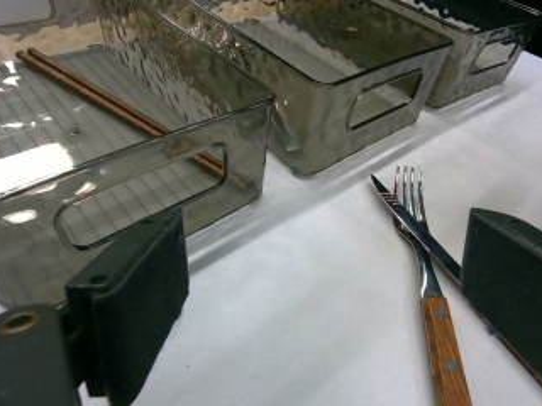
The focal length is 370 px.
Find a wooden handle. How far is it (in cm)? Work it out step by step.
Location: (447, 367)
Opposite edges: (430, 354), (458, 349)
Size in pixels = √((458 - 430)² + (354 - 349)²) = 28 px
Real size ≈ 1.4 cm
Depth = focal length × real size / size in pixels = 370 × 1.4 / 28 = 18.5 cm
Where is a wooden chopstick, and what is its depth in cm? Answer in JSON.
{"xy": [38, 61], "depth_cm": 31.3}
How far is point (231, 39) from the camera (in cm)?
25.5
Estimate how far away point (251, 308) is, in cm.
19.4
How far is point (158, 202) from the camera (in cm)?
23.2
